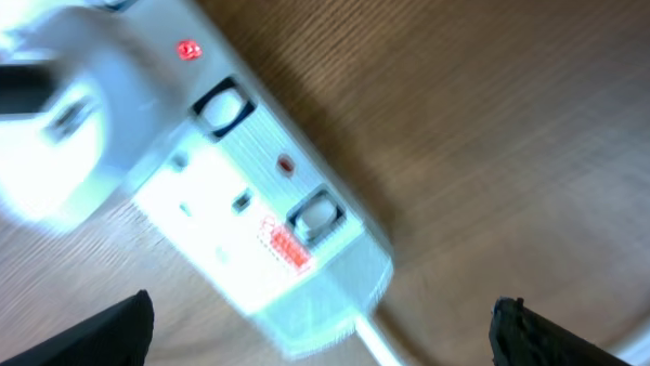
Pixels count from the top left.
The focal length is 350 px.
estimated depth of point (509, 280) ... 16.2 cm
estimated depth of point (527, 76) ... 13.5 cm
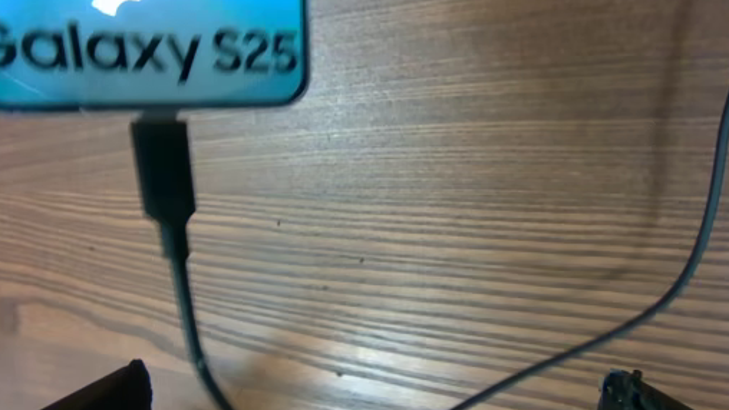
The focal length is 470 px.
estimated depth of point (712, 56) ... 20.1 cm
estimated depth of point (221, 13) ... 10.1 cm
